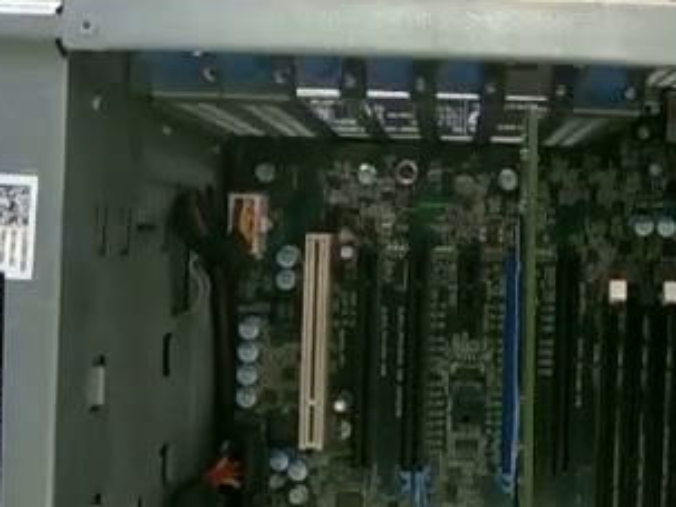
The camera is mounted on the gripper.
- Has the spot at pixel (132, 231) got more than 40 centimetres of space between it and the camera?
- Nope
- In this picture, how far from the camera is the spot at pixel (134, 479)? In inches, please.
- In this image, the depth of the spot at pixel (134, 479) is roughly 11.4 inches.
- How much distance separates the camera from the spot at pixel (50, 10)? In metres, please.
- The camera sees the spot at pixel (50, 10) at a depth of 0.227 metres.
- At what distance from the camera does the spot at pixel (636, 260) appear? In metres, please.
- The estimated depth of the spot at pixel (636, 260) from the camera is 0.352 metres.
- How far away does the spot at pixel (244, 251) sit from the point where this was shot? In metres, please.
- Relative to the camera, the spot at pixel (244, 251) sits at a depth of 0.332 metres.
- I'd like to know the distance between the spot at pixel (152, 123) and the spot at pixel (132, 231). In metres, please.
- The segment joining the spot at pixel (152, 123) and the spot at pixel (132, 231) has a length of 0.036 metres.
